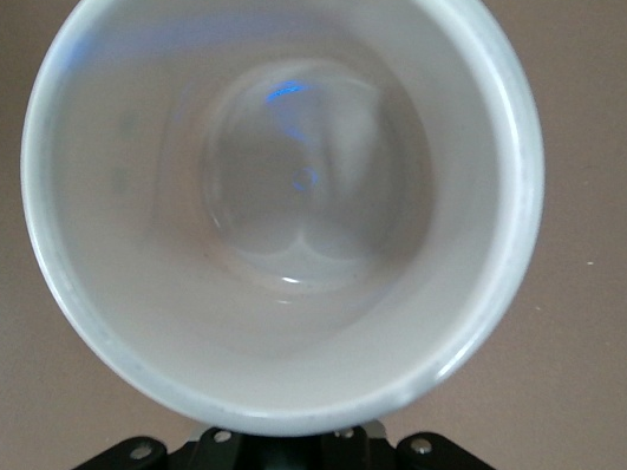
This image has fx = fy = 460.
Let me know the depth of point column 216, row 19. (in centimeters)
11.2 cm

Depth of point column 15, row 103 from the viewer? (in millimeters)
167 mm

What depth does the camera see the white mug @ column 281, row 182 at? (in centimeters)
16.8 cm

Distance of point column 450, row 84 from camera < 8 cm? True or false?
False

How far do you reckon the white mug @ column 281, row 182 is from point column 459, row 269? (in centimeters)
8.5 cm

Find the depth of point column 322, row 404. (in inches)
3.5 in

